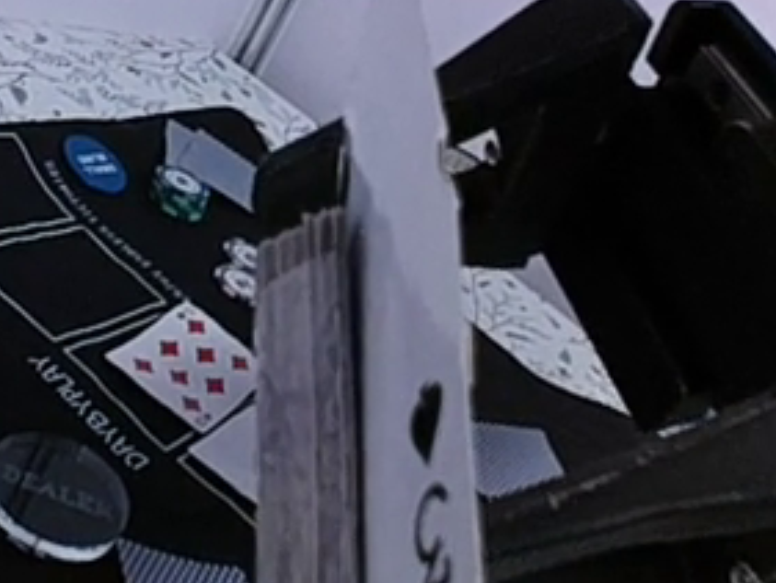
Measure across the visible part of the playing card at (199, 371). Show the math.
Actual size ≈ 6.1 cm
Opposite edges: (148, 329), (238, 402)
Size in the image = √((238 - 148)² + (402 - 329)²) = 116 px
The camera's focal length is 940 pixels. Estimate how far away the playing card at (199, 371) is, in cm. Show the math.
Depth = focal length × actual size / size in the image = 940 × 6.1 / 116 = 49.4 cm
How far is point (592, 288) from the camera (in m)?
0.191
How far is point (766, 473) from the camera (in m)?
0.108
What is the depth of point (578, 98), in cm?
16.8
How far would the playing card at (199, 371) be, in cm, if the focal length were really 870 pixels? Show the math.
Depth = focal length × actual size / size in the image = 870 × 6.1 / 116 = 45.8 cm
